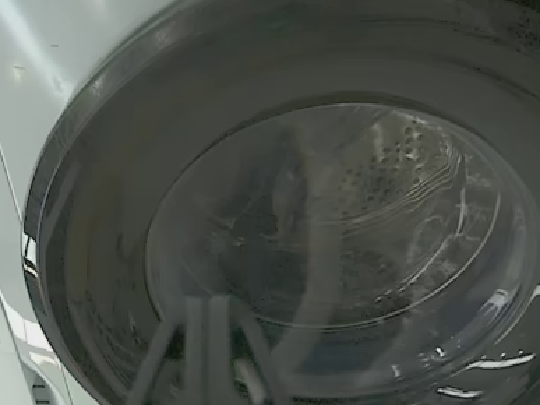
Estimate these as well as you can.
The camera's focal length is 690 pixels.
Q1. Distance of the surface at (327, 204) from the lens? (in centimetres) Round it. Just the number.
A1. 56

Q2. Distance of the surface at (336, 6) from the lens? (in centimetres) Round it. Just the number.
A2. 39

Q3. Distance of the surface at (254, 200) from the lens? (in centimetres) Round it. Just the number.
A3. 54

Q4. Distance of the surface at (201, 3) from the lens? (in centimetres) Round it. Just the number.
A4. 40

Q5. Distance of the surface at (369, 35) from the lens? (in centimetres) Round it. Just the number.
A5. 41

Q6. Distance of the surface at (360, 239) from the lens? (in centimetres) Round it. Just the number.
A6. 58

